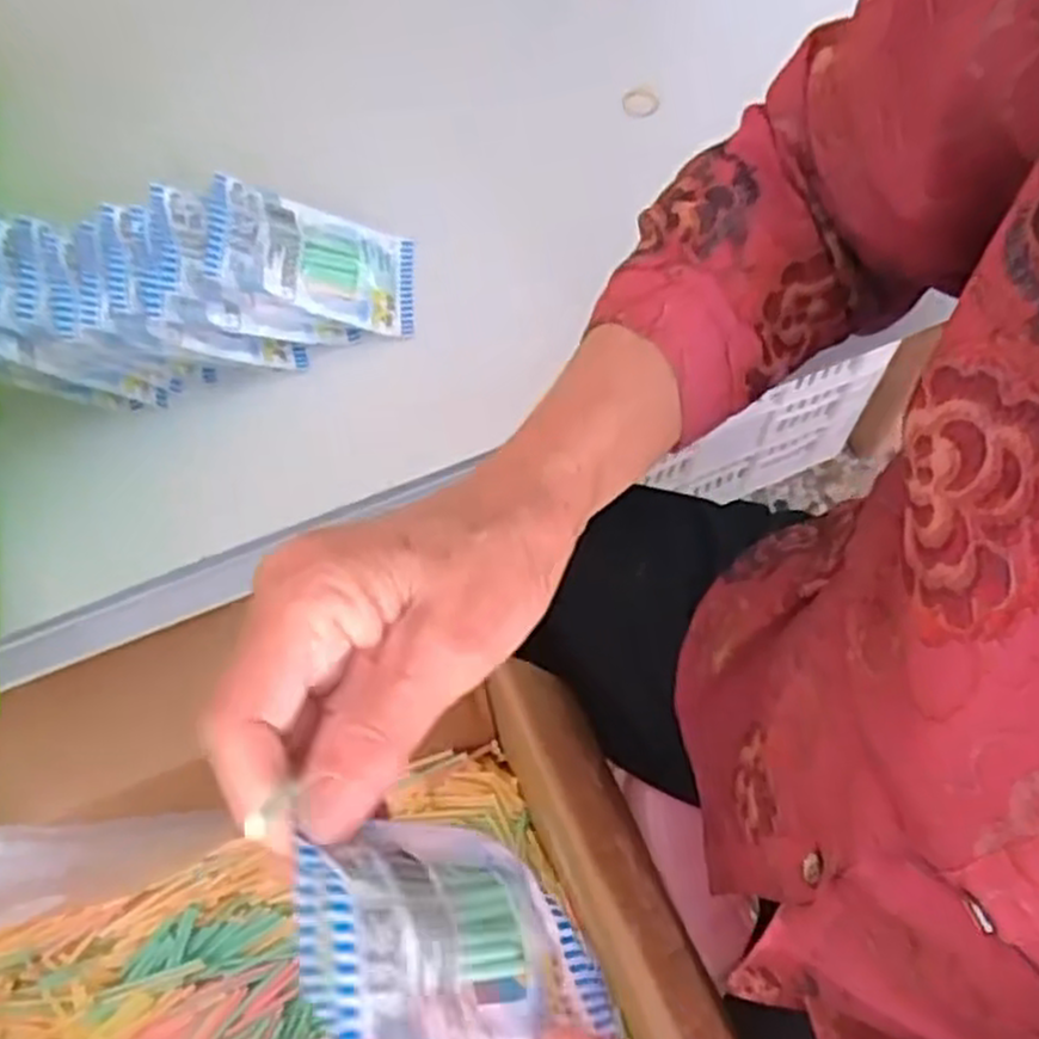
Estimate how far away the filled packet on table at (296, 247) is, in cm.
46.9
